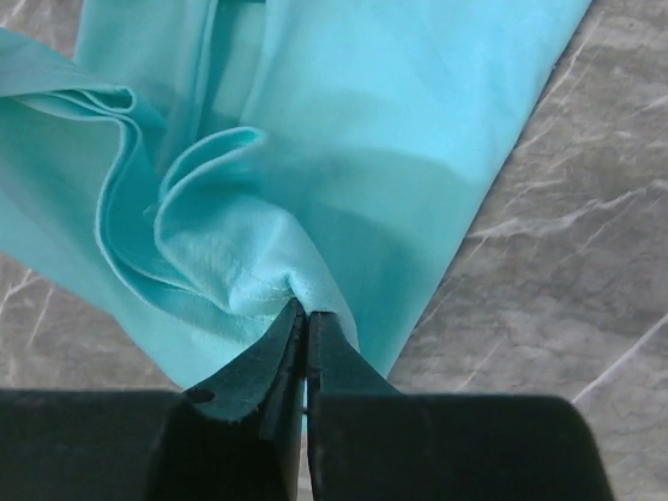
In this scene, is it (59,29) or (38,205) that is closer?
(38,205)

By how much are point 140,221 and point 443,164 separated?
12.9 centimetres

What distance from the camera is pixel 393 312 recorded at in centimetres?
22.9

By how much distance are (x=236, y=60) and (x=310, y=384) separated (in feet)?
0.623

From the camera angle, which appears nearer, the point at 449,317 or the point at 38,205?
the point at 38,205

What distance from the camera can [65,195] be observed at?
19.1 cm

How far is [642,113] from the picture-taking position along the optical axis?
0.191 meters

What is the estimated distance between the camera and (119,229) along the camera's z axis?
6.78 inches

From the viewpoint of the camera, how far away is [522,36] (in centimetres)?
19.3

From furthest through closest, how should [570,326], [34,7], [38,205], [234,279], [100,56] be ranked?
[34,7] → [100,56] → [570,326] → [38,205] → [234,279]

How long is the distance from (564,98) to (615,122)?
23 mm

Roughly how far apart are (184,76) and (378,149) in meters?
0.101

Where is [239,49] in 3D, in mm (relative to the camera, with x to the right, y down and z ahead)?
(-45, -96, 224)

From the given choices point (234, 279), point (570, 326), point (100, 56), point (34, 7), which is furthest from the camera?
point (34, 7)

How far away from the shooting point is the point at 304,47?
21.6 centimetres

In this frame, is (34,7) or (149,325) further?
(34,7)

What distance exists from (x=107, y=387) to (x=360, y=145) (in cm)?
21.9

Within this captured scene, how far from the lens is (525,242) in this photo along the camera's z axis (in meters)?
0.212

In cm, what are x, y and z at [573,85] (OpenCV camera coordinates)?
(10.0, -6.9, 19.6)

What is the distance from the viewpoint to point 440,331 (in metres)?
0.230

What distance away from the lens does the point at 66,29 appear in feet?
0.837

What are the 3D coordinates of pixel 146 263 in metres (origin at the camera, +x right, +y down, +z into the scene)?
(-0.070, 0.005, 0.174)

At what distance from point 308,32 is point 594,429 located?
0.740 ft
